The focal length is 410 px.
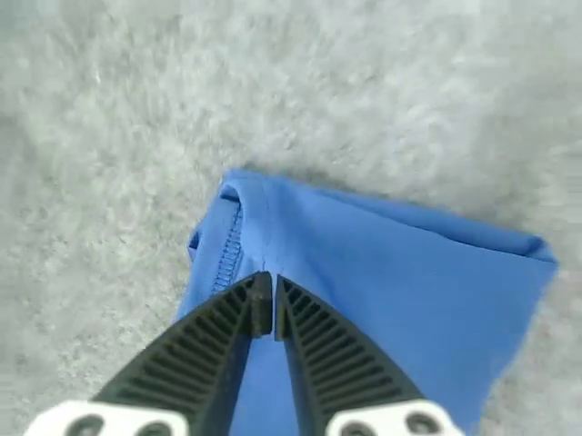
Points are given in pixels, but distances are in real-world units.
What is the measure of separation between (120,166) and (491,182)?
0.173 meters

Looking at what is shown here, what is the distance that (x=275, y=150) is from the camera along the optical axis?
0.609 ft

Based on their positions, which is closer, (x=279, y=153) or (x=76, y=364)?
(x=279, y=153)

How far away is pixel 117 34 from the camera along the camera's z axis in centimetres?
16.6

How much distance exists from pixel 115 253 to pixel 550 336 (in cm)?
23.3

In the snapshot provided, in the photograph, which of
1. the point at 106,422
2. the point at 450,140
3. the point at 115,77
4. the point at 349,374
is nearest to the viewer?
the point at 106,422

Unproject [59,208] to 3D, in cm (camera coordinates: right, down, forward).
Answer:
(-10.8, -0.5, 18.5)

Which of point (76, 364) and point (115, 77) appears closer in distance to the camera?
point (115, 77)

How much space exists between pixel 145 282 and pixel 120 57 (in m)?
0.101

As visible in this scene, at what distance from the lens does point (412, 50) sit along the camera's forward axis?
7.03 inches

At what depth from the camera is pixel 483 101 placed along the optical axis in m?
0.188

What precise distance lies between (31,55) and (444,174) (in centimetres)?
18.6

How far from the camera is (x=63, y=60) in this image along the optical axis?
167 millimetres

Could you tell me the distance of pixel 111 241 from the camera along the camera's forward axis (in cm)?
19.1

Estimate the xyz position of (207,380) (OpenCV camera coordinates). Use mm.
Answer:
(-19, 34, 86)

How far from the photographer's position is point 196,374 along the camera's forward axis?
0.284 feet

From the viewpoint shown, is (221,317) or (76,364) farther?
(76,364)

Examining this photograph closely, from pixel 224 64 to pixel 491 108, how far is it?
0.400 feet

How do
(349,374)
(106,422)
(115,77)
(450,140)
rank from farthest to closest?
(450,140), (115,77), (349,374), (106,422)

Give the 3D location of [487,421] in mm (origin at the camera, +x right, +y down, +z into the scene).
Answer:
(109, 118, 240)

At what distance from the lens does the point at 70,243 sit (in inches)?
7.48

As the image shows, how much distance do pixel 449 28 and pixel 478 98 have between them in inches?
1.32

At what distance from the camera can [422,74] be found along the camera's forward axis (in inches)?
7.16
